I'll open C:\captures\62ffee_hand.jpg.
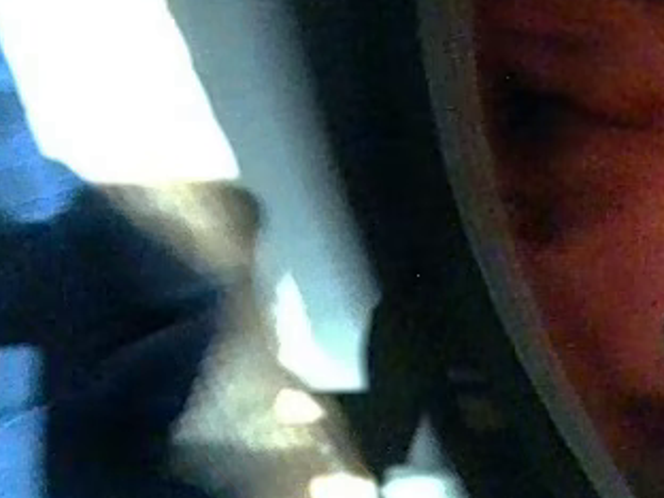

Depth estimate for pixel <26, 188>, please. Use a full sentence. The distance between the lens and pixel <26, 188> is 160mm.
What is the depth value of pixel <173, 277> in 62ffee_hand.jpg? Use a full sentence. From the lens, pixel <173, 277> in 62ffee_hand.jpg is about 162mm away.
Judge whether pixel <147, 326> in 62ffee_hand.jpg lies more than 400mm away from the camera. no
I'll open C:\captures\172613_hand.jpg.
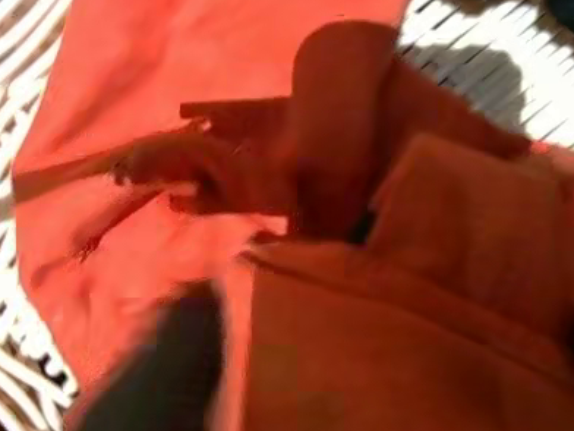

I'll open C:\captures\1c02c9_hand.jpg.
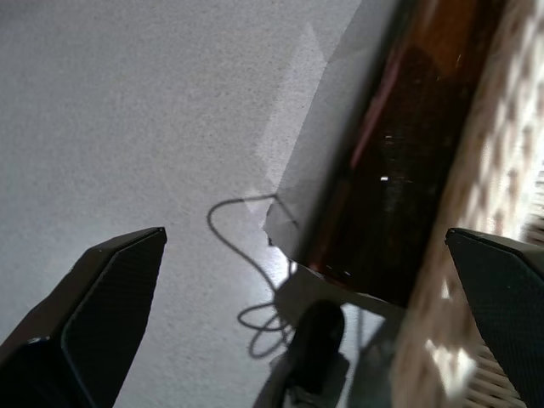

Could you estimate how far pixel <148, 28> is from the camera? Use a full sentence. In this image, the depth of pixel <148, 28> is roughly 495mm.
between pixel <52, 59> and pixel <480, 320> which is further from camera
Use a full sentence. When pixel <52, 59> and pixel <480, 320> are compared by camera distance, the farther is pixel <52, 59>.
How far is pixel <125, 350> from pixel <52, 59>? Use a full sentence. The segment joining pixel <125, 350> and pixel <52, 59> has a length of 588mm.
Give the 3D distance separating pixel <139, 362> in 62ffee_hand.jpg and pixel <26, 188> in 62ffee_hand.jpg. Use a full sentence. The actual distance between pixel <139, 362> in 62ffee_hand.jpg and pixel <26, 188> in 62ffee_hand.jpg is close to 41mm.
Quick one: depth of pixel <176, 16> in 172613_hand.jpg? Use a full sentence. Pixel <176, 16> in 172613_hand.jpg has a depth from the camera of 222mm.
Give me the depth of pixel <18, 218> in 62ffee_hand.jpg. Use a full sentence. From the look of it, pixel <18, 218> in 62ffee_hand.jpg is 159mm from the camera.
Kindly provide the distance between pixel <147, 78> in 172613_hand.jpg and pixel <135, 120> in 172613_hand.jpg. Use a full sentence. A string stretched from pixel <147, 78> in 172613_hand.jpg to pixel <135, 120> in 172613_hand.jpg would measure 17mm.
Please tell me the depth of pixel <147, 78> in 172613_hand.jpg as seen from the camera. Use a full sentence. The camera sees pixel <147, 78> in 172613_hand.jpg at a depth of 218mm.
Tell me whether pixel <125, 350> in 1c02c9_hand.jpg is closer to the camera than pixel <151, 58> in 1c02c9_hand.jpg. yes
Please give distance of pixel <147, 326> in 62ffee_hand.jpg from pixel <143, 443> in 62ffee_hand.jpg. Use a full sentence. The distance from pixel <147, 326> in 62ffee_hand.jpg to pixel <143, 443> in 62ffee_hand.jpg is 23mm.
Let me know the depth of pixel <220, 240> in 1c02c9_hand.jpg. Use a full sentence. The distance between the lens and pixel <220, 240> in 1c02c9_hand.jpg is 466mm.
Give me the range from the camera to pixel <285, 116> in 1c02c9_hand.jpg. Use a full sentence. The distance from the camera to pixel <285, 116> in 1c02c9_hand.jpg is 459mm.
